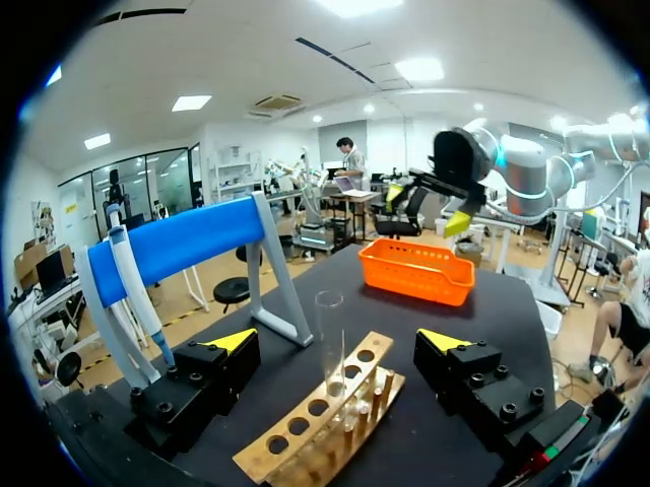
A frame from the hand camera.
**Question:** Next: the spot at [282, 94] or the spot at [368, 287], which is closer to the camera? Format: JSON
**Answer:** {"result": "spot at [368, 287]"}

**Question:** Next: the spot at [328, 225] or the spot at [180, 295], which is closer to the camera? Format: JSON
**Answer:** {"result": "spot at [180, 295]"}

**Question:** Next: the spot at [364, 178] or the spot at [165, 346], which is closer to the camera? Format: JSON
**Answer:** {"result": "spot at [165, 346]"}

